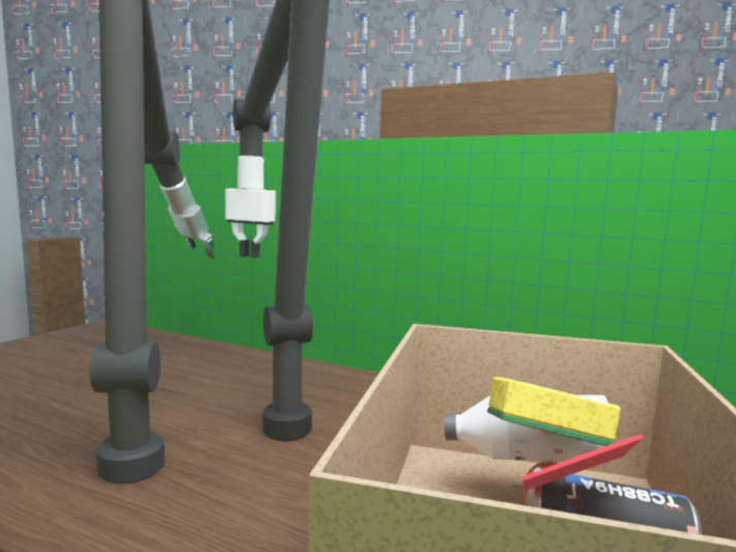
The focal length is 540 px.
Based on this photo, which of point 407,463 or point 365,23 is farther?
point 365,23

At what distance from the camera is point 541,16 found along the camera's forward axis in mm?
2534

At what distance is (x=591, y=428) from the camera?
477mm

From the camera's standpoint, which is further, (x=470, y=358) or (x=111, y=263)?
(x=470, y=358)

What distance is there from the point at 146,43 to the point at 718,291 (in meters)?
0.921

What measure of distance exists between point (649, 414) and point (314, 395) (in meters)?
0.495

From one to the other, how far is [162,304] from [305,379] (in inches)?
25.60

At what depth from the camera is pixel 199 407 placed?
831 mm

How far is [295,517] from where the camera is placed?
55.7 cm

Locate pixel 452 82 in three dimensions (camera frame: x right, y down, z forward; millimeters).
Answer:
(408, -935, 2633)

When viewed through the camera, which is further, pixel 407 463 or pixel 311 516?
pixel 407 463

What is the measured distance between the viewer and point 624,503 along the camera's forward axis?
1.387 ft

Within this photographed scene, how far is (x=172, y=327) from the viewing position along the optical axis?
4.687 ft

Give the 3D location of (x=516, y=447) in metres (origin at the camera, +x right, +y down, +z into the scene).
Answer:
(0.154, 0.179, 0.556)

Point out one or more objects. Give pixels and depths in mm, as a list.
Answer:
- tile [579, 463]: 382 mm
- sponge [554, 411]: 479 mm

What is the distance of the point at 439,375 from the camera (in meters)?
0.700

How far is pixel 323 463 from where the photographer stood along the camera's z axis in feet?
1.098

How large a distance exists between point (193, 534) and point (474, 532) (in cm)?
34.1
